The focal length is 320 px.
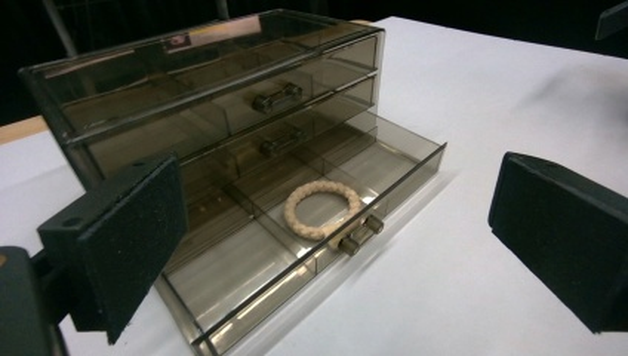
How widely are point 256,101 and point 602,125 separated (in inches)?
14.32

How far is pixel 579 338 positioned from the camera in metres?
0.17

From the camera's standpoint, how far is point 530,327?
171 mm

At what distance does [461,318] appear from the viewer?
0.578 ft

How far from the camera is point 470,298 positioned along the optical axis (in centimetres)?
18.5

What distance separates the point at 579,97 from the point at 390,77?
0.746 feet

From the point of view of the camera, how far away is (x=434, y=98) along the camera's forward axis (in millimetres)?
393

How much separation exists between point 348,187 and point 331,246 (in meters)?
0.07

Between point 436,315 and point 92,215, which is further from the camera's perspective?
point 436,315

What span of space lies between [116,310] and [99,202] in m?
0.02

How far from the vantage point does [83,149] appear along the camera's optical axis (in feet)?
0.48

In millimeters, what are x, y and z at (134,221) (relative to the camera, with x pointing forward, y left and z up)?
(67, 38, -9)

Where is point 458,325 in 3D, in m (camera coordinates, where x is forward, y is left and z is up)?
(0.173, -0.079, -0.081)

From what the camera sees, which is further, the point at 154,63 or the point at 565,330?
the point at 154,63

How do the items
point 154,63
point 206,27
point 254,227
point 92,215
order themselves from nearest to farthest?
point 92,215 < point 254,227 < point 154,63 < point 206,27

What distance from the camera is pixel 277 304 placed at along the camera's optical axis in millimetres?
182

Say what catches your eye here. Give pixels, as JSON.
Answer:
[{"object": "cream braided ring", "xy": [323, 208]}, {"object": "smoky clear drawer box", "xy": [208, 89]}]

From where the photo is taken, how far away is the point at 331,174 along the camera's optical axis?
0.28 metres
